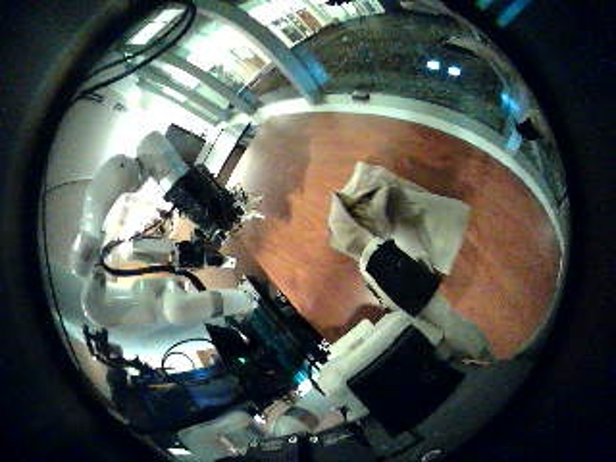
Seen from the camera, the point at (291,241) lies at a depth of four hundred twenty-one millimetres.
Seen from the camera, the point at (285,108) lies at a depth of one thousand two hundred forty-eight millimetres.
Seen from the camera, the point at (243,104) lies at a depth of one thousand five hundred seventy-nine millimetres.
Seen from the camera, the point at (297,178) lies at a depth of four hundred sixty-eight millimetres.
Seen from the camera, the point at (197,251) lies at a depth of two hundred seventy millimetres.
